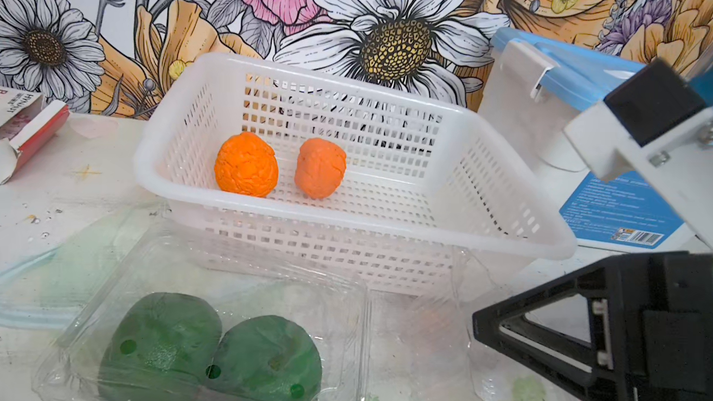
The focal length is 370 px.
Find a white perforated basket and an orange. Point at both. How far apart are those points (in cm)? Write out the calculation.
White perforated basket: pixel (439, 186), depth ≈ 48.6 cm
Orange: pixel (244, 168), depth ≈ 36.6 cm
Difference in the image plane ≈ 23.2 cm
Depth difference = 48.6 - 36.6 = 12.0 cm
Total distance = √(difference in the image plane² + depth difference²) = √(23.2² + 12.0²) = 26.1 cm
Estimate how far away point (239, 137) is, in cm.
37.4
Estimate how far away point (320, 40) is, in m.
0.496
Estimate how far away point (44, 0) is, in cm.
41.9
